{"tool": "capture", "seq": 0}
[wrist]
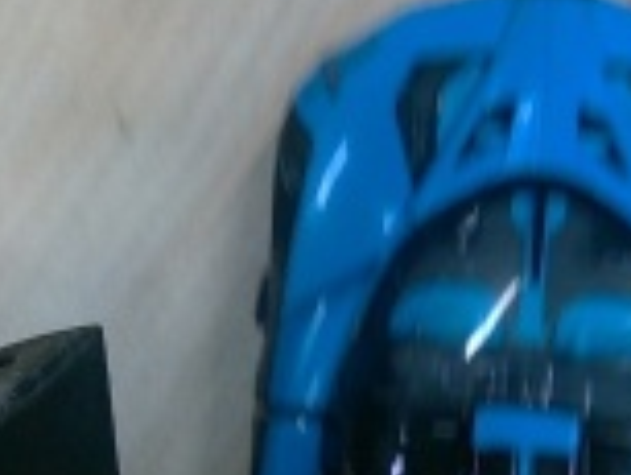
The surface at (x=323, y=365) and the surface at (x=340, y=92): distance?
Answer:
3.5 centimetres
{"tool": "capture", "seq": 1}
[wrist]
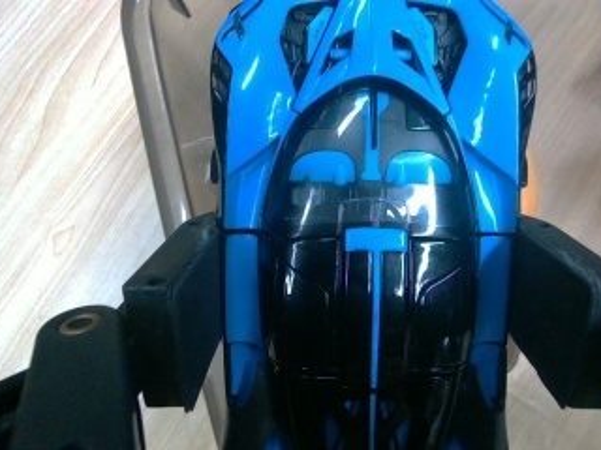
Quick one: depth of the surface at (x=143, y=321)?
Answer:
6.5 centimetres
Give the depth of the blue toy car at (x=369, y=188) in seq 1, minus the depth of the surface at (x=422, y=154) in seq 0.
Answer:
-3.4 centimetres
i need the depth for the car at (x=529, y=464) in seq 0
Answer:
9.4 centimetres
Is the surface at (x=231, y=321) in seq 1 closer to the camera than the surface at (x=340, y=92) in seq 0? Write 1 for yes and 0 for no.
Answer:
1
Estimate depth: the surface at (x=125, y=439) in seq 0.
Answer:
13.4 centimetres
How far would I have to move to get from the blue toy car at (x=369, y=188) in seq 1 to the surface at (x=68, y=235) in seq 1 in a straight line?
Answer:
24.7 centimetres
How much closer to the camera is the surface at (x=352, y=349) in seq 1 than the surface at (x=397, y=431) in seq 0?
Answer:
2.6 centimetres
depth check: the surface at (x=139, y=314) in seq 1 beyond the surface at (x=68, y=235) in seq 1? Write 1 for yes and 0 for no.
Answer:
0
